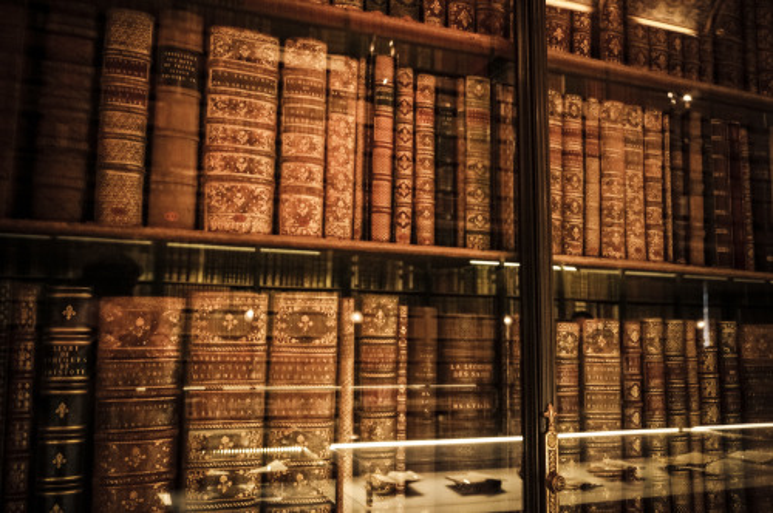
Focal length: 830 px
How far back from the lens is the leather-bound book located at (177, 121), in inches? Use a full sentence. The leather-bound book located at (177, 121) has a depth from the camera of 43.5 in.
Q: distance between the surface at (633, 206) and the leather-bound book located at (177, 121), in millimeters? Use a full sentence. A string stretched from the surface at (633, 206) to the leather-bound book located at (177, 121) would measure 715 mm.
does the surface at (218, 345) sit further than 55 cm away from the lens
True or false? true
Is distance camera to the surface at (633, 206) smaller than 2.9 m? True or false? true
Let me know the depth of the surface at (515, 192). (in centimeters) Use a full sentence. Relative to the camera, the surface at (515, 192) sits at a depth of 119.3 cm.
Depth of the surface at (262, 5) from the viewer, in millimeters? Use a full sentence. In camera coordinates, the surface at (262, 5) has a depth of 1158 mm.
